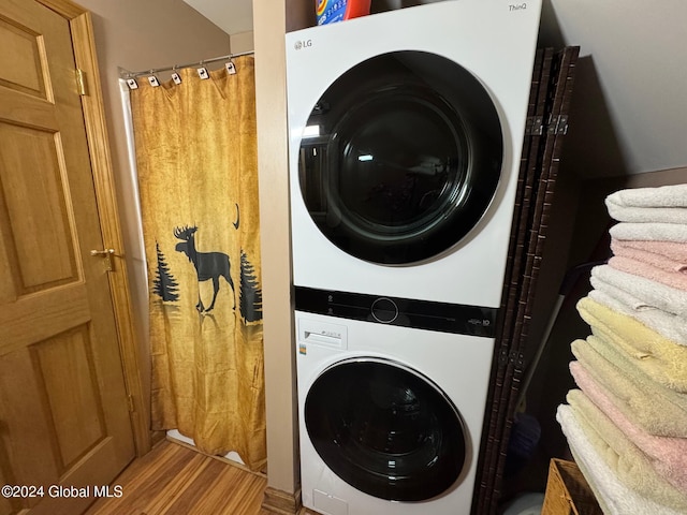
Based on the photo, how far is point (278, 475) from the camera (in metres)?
1.19

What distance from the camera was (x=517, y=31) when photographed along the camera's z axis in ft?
2.18

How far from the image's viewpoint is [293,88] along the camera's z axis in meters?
0.87

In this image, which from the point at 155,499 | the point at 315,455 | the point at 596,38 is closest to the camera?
the point at 596,38

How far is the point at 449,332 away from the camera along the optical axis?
83cm

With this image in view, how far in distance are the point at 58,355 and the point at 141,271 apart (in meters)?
0.47

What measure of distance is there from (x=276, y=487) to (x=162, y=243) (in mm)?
1254

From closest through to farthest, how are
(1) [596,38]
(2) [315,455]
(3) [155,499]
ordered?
(1) [596,38]
(2) [315,455]
(3) [155,499]

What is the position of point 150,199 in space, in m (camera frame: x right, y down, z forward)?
(-0.95, -0.29, 1.35)

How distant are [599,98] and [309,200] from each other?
1018 mm

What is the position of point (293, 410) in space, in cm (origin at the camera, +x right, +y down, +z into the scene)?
(-20, 61, 110)

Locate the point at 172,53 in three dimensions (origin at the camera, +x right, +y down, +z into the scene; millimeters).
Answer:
(-960, -1147, 1534)

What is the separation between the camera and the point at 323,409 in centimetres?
101

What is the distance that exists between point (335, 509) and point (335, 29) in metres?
1.69

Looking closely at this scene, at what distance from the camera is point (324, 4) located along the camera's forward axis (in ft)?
2.95

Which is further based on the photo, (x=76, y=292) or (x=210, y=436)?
(x=210, y=436)

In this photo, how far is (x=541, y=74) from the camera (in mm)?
702

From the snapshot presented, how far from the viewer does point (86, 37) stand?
1.14m

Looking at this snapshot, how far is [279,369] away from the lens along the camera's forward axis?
3.59 feet

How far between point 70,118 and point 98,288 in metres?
0.72

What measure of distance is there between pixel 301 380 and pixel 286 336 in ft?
0.57

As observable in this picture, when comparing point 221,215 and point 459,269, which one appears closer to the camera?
point 459,269

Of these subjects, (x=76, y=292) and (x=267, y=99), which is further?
(x=76, y=292)
